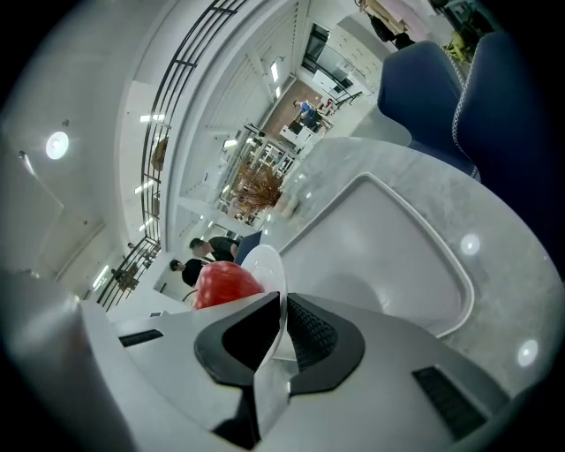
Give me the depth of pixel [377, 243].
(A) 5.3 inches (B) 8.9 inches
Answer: A
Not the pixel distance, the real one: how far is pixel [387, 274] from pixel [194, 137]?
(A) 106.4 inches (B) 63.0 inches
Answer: A
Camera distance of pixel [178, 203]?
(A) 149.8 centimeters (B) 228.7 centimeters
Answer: B
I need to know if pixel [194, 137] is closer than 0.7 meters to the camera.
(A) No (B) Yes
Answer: A
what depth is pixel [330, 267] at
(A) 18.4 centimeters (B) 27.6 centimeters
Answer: A
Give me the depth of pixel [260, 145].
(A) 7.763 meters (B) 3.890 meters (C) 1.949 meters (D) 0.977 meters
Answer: C
